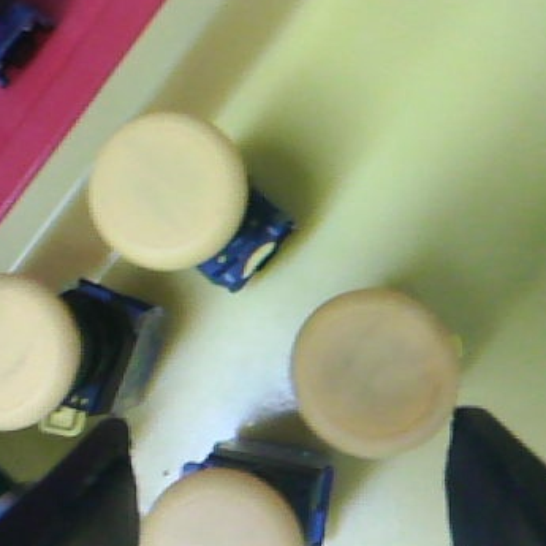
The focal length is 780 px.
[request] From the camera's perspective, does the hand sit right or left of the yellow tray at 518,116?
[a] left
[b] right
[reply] a
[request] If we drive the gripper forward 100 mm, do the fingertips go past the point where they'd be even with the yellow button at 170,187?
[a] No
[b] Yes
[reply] b
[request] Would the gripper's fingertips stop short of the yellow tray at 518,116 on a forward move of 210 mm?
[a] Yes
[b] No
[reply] b
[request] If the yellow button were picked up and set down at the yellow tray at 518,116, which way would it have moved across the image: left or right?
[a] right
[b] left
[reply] a
